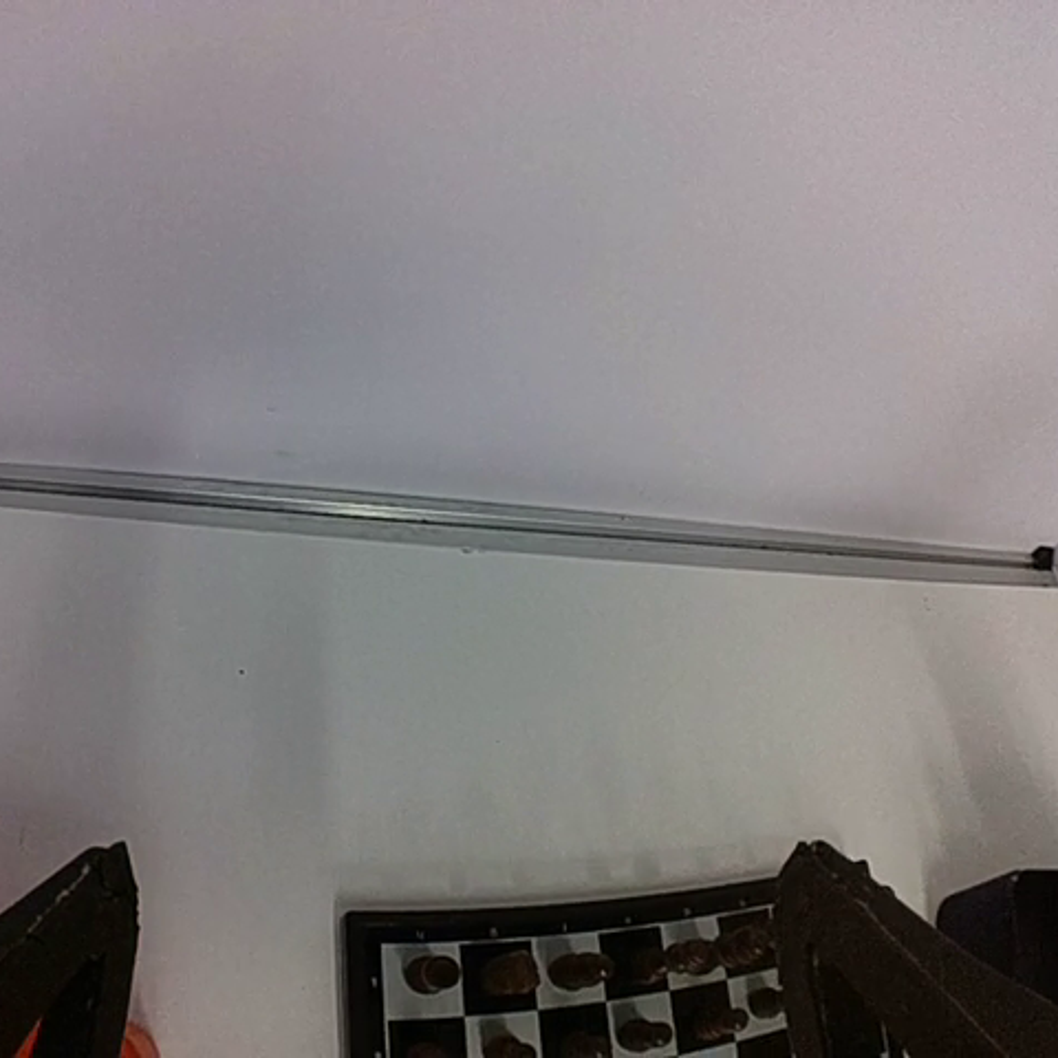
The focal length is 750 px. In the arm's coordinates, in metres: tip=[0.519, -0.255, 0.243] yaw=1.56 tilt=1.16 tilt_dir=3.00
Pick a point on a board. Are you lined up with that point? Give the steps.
Board: pixel (393, 1023)
Going straight down, the gripper lands at: (293, 990)
Error right in the picture ~ 0.039 m
Error up in the picture ~ -0.012 m
Picture right, in the arm's axes = (cos(yaw), sin(yaw)) = (cos(1.56), sin(1.56)) = (0.011, 1.000)
Picture up, in the arm's axes = (-sin(yaw), cos(yaw)) = (-1.000, 0.011)
Move = error right * picture right + error up * picture up = 0.039 * (0.011, 1.000) + (-0.012) * (-1.000, 0.011) = (0.012, 0.039) m
New position = tip + move = (0.519, -0.255) + (0.012, 0.039) = (0.531, -0.216) m
Distance to move = sqrt(0.012**2 + 0.039**2) = 0.041 m
Lined up (within 0.02 m)? 0.041 >= 0.02, so no
